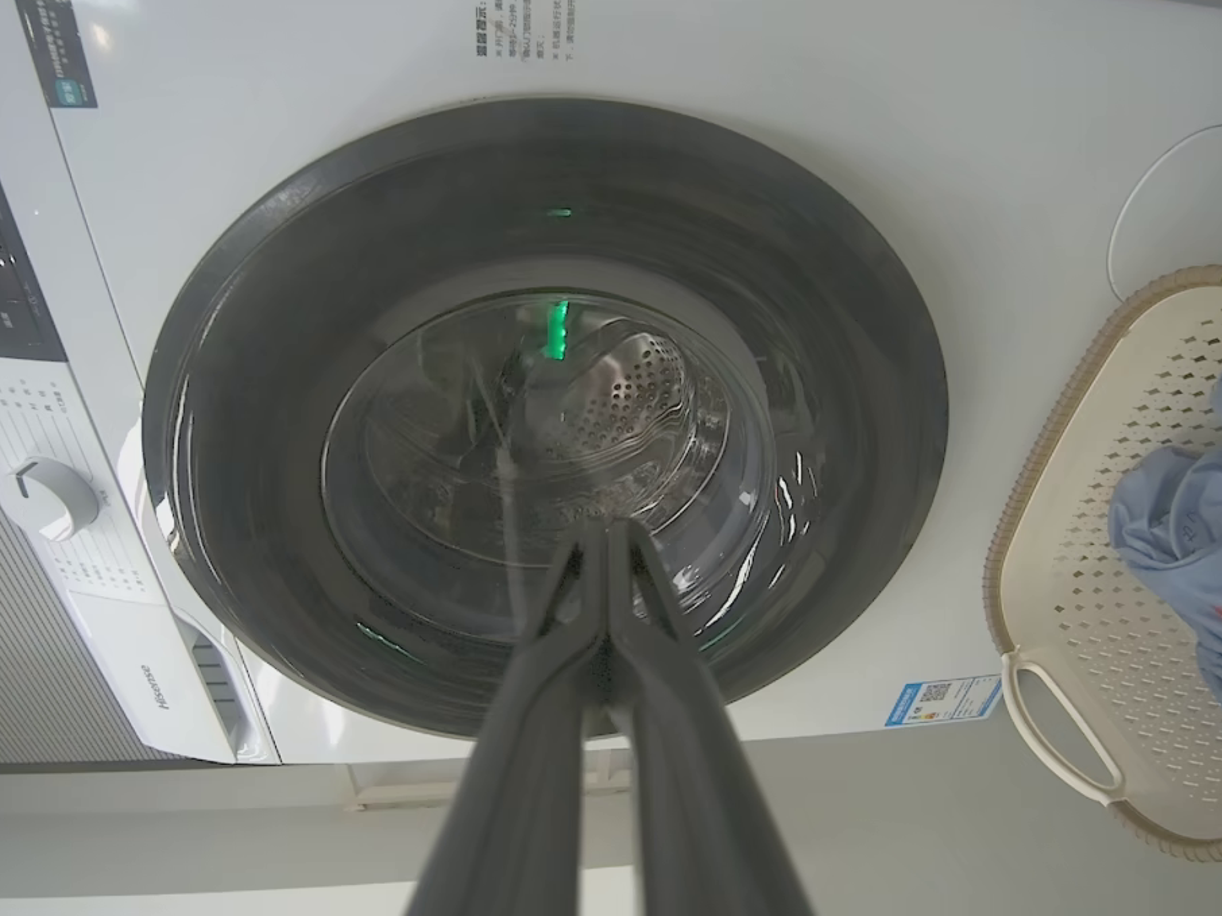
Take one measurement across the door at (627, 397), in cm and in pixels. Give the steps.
Physical size: about 43.7 cm
Edges: (148, 467), (939, 353)
Apparent size = sqrt((939 - 148)^2 + (467 - 353)^2) = 799 px
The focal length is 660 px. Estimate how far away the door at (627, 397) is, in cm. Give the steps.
Depth = focal length * physical size / apparent size = 660 * 43.7 / 799 = 36.1 cm
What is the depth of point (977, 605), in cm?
54.8
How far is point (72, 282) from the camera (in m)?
0.349
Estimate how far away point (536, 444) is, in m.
0.474
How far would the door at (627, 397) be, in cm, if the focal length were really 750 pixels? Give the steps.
Depth = focal length * physical size / apparent size = 750 * 43.7 / 799 = 41.0 cm
